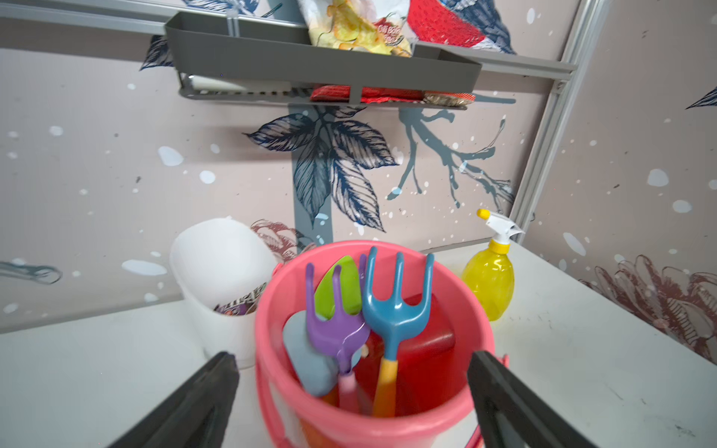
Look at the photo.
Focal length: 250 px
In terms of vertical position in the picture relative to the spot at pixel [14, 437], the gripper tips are further up.
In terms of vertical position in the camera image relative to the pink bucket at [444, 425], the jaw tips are further up.
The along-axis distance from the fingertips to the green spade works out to 0.190 m.
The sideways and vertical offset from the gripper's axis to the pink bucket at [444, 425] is 0.055 m to the right and 0.086 m down.
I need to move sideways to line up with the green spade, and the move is 0.006 m to the left.
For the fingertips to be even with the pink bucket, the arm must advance 0.021 m.
